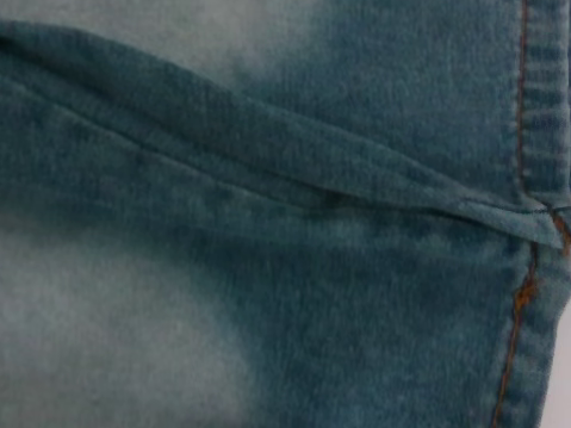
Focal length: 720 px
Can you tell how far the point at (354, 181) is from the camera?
0.210 metres
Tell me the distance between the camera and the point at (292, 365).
0.220 metres
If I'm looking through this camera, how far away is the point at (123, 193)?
0.203 metres
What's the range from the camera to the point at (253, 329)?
0.223 metres
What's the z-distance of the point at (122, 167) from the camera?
0.204 metres
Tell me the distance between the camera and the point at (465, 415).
0.220 metres
